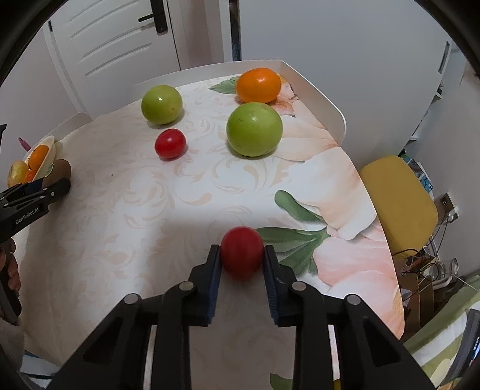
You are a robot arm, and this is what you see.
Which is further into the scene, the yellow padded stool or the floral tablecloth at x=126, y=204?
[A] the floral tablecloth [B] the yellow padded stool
[B]
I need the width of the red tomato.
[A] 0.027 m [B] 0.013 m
[A]
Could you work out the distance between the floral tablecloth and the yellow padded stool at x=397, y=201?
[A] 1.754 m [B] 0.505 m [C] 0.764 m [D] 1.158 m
[C]
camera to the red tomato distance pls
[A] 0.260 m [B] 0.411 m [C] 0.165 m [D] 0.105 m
[D]
